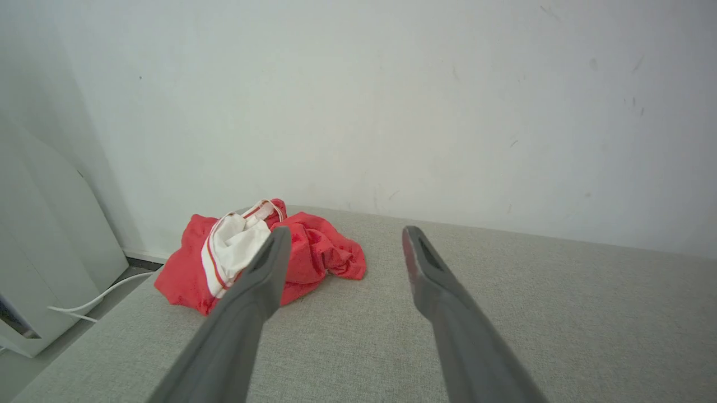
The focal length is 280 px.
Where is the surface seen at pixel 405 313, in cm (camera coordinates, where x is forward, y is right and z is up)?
(27.3, 4.9, -11.6)

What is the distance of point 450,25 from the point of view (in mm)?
417

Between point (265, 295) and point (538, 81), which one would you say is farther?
point (538, 81)

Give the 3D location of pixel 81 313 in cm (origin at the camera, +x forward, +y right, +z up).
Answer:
(70.3, -73.5, -31.5)

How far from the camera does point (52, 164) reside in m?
0.621

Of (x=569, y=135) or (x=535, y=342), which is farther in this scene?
(x=569, y=135)

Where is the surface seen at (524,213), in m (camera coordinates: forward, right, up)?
(0.530, 0.325, -0.035)

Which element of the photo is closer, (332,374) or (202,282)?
(332,374)

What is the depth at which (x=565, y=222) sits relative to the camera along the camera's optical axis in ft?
1.706

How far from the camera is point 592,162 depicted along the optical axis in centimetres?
46.1

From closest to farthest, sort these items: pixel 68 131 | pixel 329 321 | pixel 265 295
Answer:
pixel 265 295 < pixel 329 321 < pixel 68 131

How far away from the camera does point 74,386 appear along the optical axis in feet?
0.728

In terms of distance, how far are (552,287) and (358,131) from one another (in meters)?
0.384

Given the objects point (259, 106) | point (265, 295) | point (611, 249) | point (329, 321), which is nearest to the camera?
point (265, 295)

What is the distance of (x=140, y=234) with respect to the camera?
82.9 cm

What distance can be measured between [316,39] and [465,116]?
287 mm

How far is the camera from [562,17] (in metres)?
0.381

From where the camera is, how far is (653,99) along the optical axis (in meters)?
0.398

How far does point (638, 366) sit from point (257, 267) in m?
0.327

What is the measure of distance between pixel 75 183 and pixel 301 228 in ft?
2.508

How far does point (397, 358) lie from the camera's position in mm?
232

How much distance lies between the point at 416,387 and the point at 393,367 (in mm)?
22

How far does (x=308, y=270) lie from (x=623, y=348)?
0.299 meters
